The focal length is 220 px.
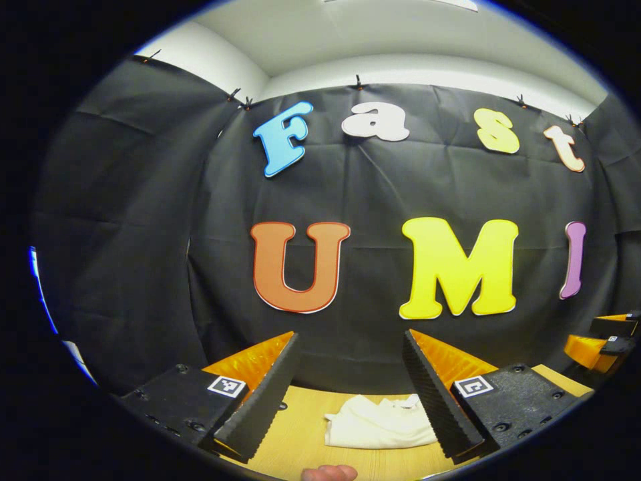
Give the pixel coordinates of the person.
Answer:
(330, 473)

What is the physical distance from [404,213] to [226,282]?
57.8 centimetres

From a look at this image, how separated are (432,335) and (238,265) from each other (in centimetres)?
60.3

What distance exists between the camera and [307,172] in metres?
0.639

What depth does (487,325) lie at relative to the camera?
0.403 m

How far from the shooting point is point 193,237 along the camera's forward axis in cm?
66.2

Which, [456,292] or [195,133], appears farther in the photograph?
[195,133]

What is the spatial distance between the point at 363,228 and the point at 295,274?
237 millimetres

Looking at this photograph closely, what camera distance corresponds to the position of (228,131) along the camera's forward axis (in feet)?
2.433

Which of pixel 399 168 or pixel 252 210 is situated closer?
pixel 399 168

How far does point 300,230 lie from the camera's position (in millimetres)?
611

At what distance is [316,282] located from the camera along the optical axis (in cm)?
56.7

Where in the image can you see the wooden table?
(292, 441)

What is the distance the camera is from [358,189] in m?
0.578

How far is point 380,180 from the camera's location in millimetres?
554

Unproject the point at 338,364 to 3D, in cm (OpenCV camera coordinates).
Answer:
(3.4, 39.4, 50.6)

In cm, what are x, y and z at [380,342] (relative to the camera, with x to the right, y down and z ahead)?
(14.6, 30.1, 47.8)

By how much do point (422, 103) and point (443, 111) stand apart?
8.5 centimetres
